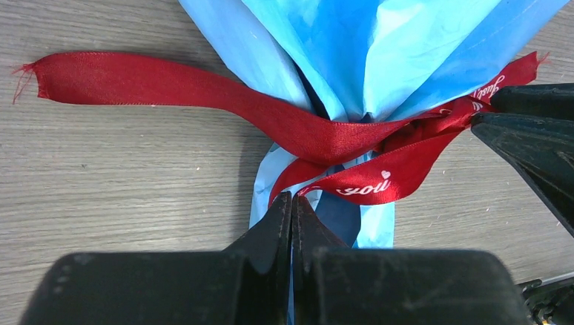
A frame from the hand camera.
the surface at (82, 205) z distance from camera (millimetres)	180
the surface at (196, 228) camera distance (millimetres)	211
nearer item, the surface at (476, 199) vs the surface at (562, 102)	surface at (562, 102)
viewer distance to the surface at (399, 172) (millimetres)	147
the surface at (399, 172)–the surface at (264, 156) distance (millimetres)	91
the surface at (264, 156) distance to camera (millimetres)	209
